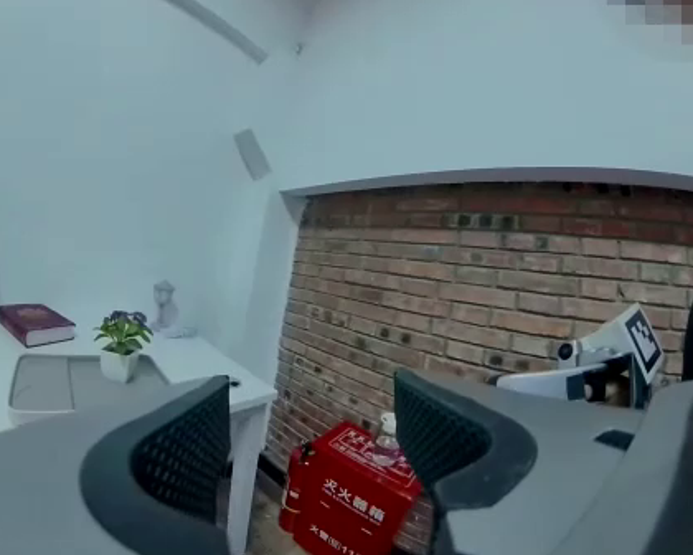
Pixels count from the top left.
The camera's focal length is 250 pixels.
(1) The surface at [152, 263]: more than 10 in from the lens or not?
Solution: Yes.
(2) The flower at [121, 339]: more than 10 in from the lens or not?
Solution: Yes.
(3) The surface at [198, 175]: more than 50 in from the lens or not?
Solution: No.
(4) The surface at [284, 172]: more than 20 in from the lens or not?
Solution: Yes.
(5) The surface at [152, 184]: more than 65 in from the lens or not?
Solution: No.
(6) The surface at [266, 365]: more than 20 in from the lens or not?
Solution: Yes.
